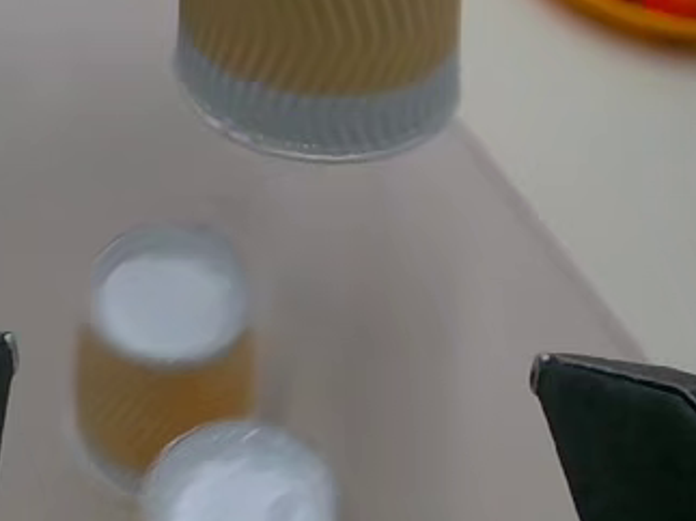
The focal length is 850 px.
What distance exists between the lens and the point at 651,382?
3.28 inches

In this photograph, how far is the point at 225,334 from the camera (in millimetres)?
244

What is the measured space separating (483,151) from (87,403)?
0.857 ft

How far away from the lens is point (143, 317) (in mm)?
243

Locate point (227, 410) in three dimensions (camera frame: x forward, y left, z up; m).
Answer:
(0.266, 0.038, -0.047)

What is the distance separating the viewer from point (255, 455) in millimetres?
210

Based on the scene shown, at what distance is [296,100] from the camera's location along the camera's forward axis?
0.219 m

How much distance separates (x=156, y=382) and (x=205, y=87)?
8.5cm

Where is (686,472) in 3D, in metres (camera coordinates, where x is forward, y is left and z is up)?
(0.077, -0.029, -0.018)

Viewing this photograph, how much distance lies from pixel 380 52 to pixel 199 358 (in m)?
0.097

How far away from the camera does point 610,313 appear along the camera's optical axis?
40.1 centimetres

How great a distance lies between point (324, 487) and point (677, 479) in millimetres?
141

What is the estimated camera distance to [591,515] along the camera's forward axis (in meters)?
0.093

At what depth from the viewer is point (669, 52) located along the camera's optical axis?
541 millimetres

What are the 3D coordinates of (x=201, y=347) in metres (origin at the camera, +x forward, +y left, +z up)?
(0.241, 0.042, -0.025)

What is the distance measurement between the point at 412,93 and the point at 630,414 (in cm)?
15.1

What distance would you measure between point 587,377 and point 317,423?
24.0 centimetres

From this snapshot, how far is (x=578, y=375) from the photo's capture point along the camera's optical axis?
9.6cm
